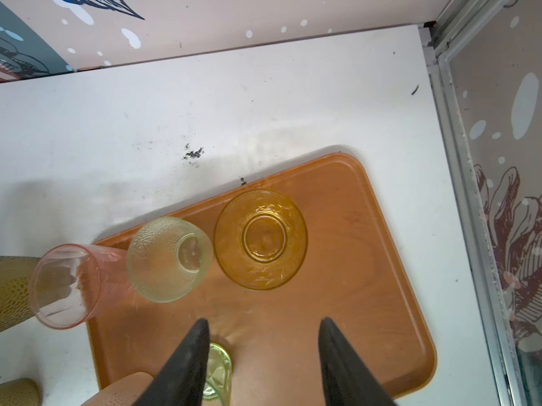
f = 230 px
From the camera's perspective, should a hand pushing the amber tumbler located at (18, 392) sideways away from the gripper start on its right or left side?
right

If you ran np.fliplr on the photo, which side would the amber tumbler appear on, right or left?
right

